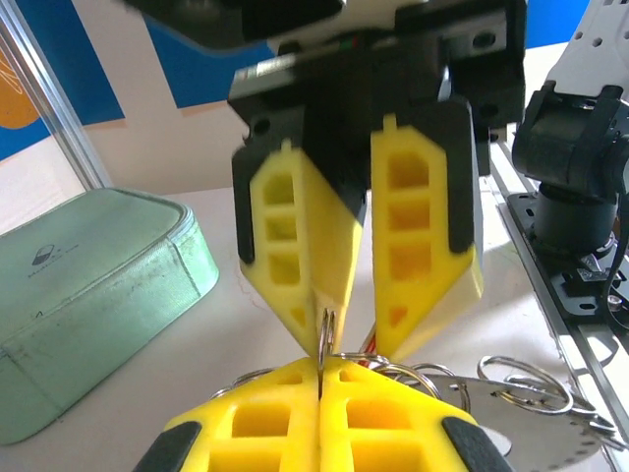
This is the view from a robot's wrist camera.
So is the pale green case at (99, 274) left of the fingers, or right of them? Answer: left
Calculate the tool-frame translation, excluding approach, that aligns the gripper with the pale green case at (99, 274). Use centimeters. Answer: left 19.7 centimeters / down 10.9 centimeters
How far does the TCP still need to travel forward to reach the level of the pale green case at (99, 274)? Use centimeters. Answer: 22.5 centimeters
